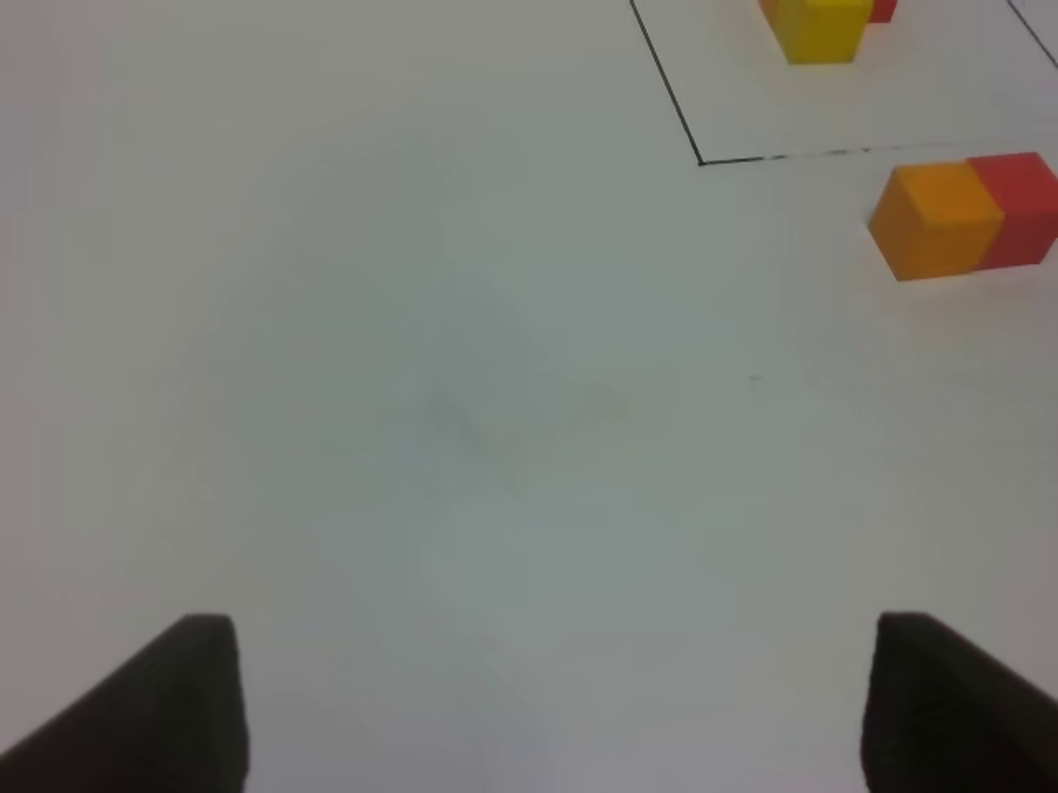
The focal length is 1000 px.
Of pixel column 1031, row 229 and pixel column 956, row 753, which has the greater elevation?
pixel column 956, row 753
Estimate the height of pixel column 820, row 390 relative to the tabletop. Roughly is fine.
approx. 0 millimetres
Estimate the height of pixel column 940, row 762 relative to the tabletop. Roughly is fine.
approx. 250 millimetres
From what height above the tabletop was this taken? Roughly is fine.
approx. 354 millimetres
